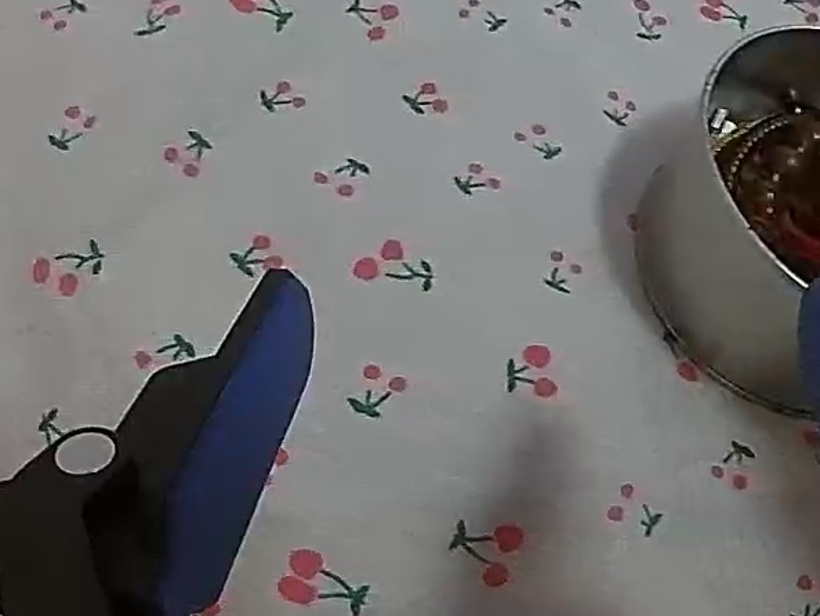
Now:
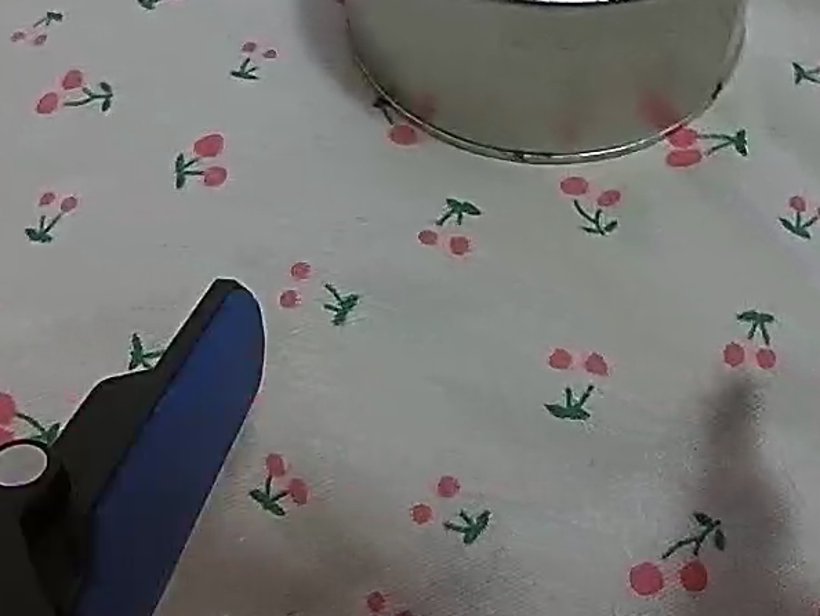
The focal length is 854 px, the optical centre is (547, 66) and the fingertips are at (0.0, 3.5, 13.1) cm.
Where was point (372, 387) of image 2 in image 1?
[661, 587]
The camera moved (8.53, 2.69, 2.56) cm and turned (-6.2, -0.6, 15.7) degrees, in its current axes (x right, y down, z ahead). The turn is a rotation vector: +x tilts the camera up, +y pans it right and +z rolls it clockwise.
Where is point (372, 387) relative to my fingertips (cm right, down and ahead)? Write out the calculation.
Match in image 1: (661, 587)
Lens distortion: too large to triangulate
Depth by eye ≈ 14.5 cm
Right of the camera ≈ -3.2 cm
Down from the camera ≈ 5.8 cm
From the fingertips = (right, down, depth) - fingertips = (-3.2, 5.8, 14.5) - (0.0, 3.5, 13.1) = (-3.2, 2.3, 1.4) cm
Would closing now pinch that exact spot? no
